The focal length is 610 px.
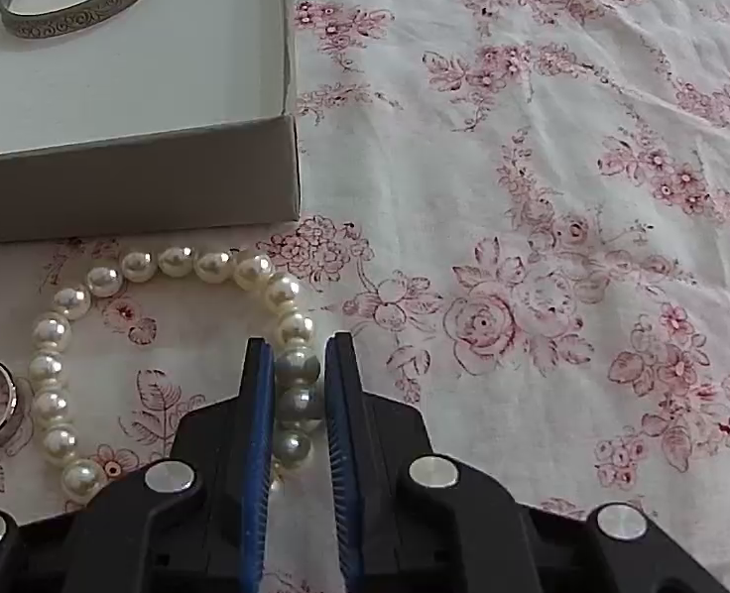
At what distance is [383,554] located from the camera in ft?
0.23

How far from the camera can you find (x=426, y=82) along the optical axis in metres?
0.18

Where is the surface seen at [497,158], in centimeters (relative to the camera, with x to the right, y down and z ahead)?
(3.8, -3.8, 16.6)

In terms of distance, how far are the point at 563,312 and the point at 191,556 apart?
0.10 metres

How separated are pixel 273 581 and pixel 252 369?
0.140 ft

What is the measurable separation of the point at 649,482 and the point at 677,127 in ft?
0.38

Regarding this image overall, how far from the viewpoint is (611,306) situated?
0.467 feet

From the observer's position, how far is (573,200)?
159 mm

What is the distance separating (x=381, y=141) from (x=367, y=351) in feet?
0.21

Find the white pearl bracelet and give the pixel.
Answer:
(143, 268)

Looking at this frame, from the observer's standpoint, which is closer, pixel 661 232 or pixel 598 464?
pixel 598 464

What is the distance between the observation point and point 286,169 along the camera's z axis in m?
0.13

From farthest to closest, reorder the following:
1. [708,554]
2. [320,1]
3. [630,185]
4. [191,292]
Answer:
[320,1] → [630,185] → [191,292] → [708,554]

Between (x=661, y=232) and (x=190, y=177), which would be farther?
(x=661, y=232)

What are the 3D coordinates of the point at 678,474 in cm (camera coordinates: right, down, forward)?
(7.0, 4.2, 12.0)

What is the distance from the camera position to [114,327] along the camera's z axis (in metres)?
0.14

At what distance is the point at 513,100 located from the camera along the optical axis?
0.18m

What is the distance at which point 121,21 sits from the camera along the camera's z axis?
0.20 m
